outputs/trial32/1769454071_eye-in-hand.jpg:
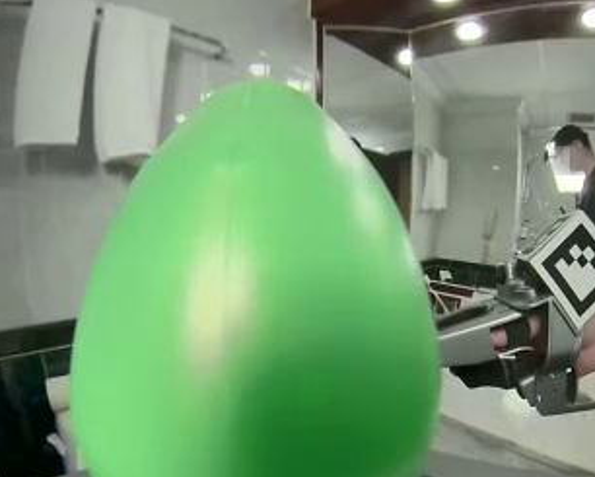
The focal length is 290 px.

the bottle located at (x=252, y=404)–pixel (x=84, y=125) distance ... 789 millimetres
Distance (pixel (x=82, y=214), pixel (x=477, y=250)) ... 2513 millimetres
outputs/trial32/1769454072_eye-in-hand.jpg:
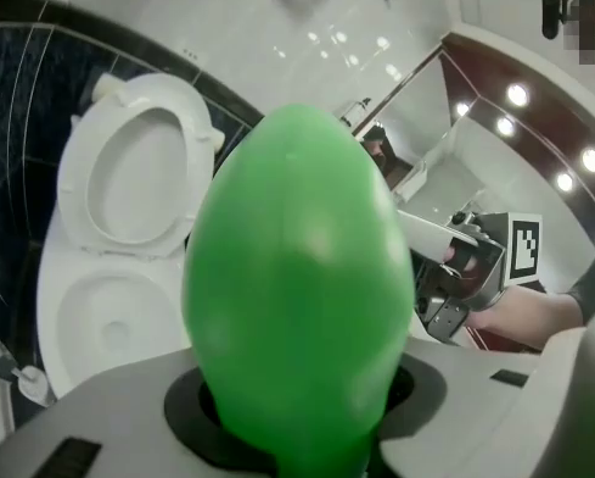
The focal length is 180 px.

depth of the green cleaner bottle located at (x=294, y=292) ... 52 millimetres
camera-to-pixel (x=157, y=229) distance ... 402 millimetres
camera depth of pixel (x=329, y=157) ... 60 millimetres
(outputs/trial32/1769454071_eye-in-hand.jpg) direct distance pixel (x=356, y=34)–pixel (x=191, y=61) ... 772 millimetres
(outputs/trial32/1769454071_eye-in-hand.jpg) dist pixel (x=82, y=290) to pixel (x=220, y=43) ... 774 millimetres
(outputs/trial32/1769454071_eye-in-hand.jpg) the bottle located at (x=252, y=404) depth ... 43 millimetres
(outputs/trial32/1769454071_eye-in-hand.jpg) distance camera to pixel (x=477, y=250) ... 2190 millimetres
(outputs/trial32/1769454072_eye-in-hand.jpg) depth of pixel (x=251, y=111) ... 573 millimetres
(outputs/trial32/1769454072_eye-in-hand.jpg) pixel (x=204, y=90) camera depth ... 441 millimetres
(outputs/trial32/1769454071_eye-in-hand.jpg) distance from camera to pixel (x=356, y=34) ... 1167 millimetres
